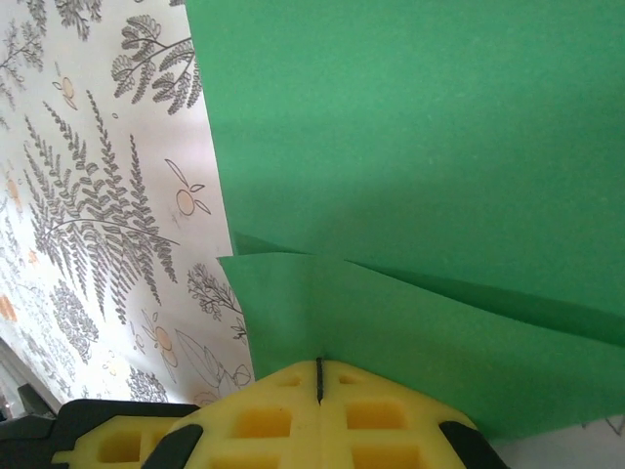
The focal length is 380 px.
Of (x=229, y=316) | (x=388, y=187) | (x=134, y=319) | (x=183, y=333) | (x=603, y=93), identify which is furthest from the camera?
(x=134, y=319)

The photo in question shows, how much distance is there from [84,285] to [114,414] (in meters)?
0.11

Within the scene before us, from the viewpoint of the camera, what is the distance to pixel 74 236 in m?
0.18

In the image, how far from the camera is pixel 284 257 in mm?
89

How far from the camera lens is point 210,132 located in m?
0.10

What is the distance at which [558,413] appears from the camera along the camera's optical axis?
5.8cm

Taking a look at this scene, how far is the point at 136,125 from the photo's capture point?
0.380ft

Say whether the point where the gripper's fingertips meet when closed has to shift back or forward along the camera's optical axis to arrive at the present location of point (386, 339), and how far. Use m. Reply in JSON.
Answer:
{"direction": "back", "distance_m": 0.018}

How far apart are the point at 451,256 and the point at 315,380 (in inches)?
1.48

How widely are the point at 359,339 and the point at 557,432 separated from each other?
3.7cm

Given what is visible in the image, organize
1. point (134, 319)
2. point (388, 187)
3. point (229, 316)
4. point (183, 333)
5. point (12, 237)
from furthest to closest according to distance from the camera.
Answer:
point (12, 237) > point (134, 319) > point (183, 333) > point (229, 316) > point (388, 187)

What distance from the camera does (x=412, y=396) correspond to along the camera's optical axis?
0.235 feet

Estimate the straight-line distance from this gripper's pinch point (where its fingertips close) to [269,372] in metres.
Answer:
0.02

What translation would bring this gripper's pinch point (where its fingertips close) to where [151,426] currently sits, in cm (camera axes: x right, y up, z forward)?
(-4.7, -1.8, 1.3)

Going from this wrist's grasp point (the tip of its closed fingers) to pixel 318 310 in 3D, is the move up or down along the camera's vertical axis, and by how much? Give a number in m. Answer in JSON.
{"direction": "up", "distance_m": 0.018}

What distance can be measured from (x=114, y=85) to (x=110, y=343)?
134 mm

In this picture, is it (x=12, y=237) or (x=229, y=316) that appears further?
(x=12, y=237)

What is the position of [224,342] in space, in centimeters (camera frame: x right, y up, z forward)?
(-2.9, -3.4, 12.1)

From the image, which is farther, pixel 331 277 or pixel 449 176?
pixel 331 277

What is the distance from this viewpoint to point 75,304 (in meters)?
0.21

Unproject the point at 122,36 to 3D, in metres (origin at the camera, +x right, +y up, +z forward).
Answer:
(-0.055, 0.056, 0.107)

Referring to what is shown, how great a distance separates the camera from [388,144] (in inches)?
2.60

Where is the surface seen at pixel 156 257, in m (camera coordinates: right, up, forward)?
(-0.055, -0.008, 0.133)

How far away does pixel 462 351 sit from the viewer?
2.53 inches

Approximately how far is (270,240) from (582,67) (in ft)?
0.22

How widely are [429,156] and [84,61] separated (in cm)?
12.2

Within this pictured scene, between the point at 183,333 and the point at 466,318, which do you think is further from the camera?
the point at 183,333
